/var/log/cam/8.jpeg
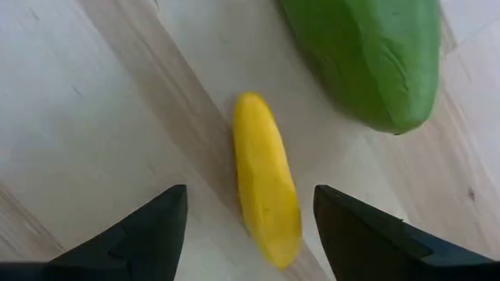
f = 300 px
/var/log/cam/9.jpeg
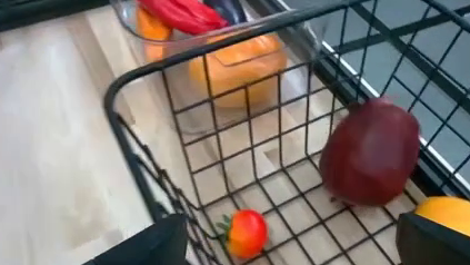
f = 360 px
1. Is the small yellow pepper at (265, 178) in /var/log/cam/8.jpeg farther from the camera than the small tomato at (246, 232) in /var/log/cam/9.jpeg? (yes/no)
No.
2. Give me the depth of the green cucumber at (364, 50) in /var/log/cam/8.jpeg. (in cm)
8.5 cm.
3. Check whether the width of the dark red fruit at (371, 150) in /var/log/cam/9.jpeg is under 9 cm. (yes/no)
Yes.
